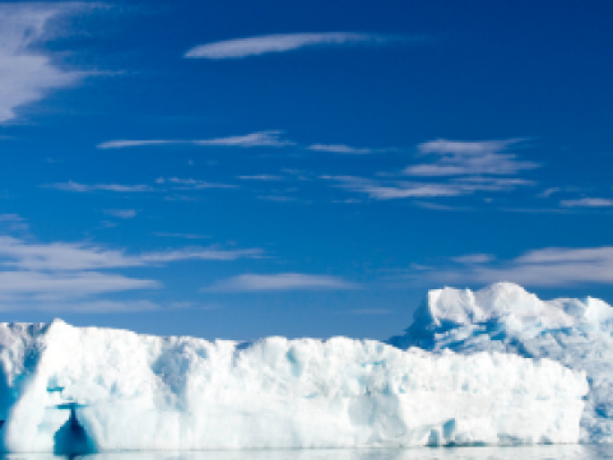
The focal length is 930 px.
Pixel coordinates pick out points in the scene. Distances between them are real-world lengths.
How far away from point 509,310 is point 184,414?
27.2 metres

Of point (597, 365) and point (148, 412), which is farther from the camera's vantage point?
point (597, 365)

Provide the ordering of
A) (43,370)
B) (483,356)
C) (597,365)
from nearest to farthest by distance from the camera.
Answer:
(43,370)
(483,356)
(597,365)

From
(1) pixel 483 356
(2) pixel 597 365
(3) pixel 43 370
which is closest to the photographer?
(3) pixel 43 370

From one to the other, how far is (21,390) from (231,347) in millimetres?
7642

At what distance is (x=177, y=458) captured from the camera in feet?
99.9

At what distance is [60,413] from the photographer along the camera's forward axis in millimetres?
33095

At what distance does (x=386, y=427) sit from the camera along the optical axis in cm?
3698

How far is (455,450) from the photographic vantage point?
123ft

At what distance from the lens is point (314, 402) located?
35.7m

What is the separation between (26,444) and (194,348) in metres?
6.71

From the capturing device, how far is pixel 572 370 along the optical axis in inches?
1774

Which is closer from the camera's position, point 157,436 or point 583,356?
point 157,436

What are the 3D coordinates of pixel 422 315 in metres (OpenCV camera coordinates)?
(7.07, 5.23, 56.71)

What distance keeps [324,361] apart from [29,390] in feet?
35.3

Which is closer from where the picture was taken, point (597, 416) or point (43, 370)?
point (43, 370)

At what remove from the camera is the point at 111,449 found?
110 feet

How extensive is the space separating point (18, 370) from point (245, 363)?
26.3 feet

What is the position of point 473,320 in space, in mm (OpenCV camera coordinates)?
(9944, 5413, 55387)

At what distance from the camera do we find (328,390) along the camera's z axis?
3584cm

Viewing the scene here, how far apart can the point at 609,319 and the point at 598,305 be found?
1293mm

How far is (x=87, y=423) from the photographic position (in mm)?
32732

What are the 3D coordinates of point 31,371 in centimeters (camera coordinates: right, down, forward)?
(-932, 481, 3163)
